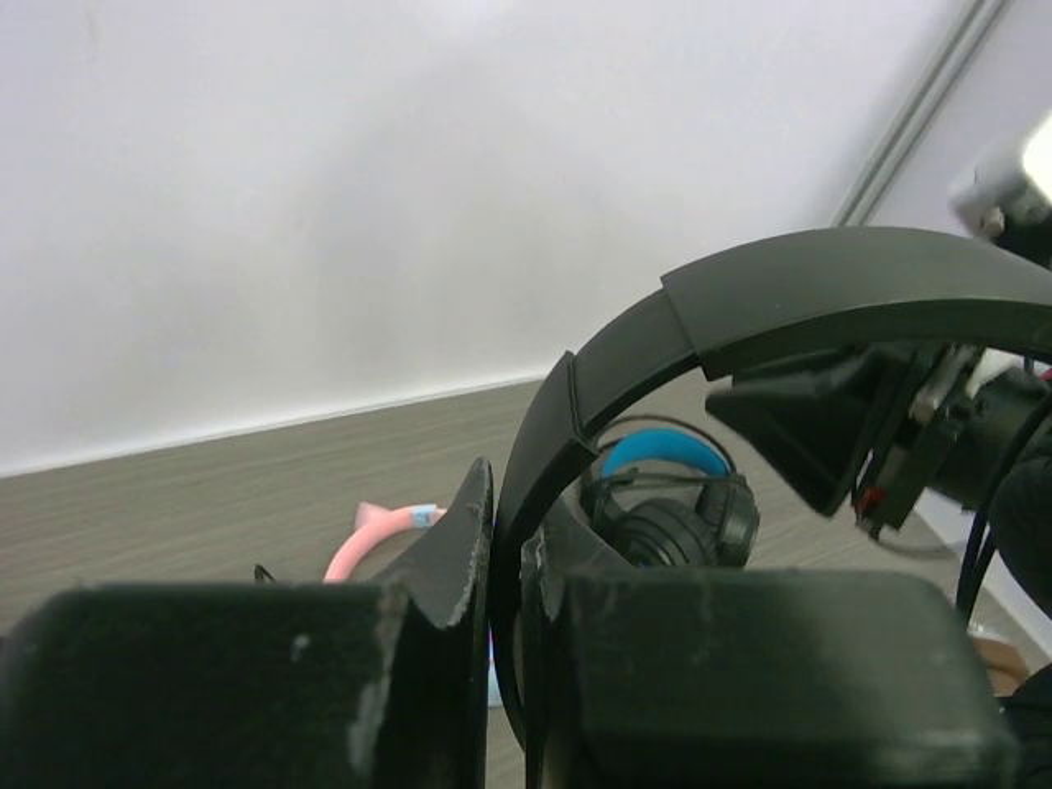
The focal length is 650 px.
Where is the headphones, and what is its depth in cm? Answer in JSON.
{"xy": [666, 533], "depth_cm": 57.1}
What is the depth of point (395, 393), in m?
0.741
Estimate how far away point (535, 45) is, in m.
0.519
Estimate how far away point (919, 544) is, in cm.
75.0
